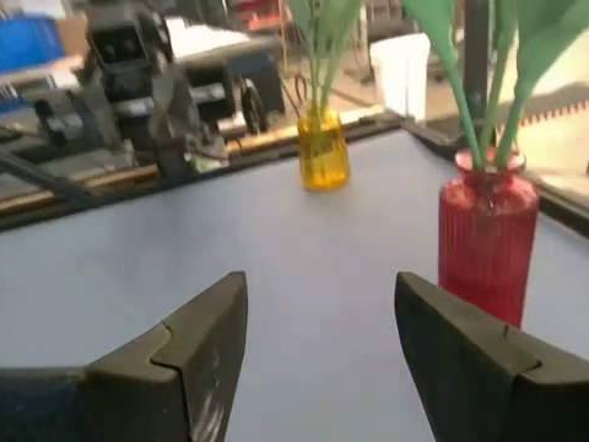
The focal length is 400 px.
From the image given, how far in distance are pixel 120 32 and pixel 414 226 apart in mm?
339

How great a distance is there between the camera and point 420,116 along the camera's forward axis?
11.000 ft

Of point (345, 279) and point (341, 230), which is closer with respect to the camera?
point (345, 279)

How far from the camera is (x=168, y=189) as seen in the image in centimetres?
60.1

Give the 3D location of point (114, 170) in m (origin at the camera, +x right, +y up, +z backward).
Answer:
(-0.319, 0.090, -0.693)

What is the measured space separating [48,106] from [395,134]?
489 millimetres

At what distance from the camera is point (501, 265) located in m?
0.219

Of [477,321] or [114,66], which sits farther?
[114,66]

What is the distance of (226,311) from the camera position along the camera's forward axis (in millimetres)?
80

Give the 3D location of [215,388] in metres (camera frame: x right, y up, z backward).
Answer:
(-0.015, -0.032, -0.075)

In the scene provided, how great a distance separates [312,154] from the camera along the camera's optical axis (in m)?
0.504

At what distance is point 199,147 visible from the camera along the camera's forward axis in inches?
25.27

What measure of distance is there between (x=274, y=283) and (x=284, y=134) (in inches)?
15.76

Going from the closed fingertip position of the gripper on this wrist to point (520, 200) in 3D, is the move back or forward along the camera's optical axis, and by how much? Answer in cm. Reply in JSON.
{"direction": "forward", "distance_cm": 9.8}

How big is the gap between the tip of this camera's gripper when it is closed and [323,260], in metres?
0.279

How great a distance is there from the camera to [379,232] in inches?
16.26

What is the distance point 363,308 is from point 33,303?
336mm

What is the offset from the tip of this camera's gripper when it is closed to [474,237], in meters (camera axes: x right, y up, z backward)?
(0.090, 0.010, -0.109)

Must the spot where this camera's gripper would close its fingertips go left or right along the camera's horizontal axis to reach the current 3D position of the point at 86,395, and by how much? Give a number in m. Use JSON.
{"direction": "left", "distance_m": 0.027}

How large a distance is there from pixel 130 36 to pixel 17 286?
0.301m

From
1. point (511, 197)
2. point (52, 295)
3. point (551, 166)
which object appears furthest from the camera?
point (551, 166)

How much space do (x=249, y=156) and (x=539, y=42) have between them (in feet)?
1.658

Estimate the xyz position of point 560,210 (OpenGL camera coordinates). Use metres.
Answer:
(0.254, 0.010, -0.380)

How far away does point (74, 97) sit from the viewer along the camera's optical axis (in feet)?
1.221

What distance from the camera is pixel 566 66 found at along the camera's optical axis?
3550 millimetres

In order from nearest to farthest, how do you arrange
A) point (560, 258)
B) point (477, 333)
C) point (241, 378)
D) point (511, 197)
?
point (477, 333), point (511, 197), point (241, 378), point (560, 258)
